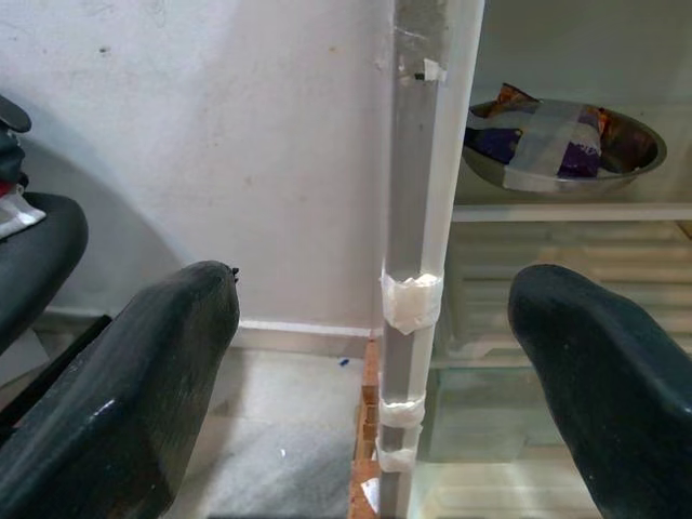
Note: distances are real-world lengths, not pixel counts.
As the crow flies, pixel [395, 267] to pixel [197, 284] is 170 millimeters.
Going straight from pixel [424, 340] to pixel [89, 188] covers 764 millimeters.
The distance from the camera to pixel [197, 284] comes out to 81 millimeters.
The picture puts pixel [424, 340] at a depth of 284 millimeters.
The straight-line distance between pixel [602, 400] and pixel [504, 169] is 287 millimeters.
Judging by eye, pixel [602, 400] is 69 millimeters from the camera.
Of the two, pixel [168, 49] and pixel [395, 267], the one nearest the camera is pixel [395, 267].
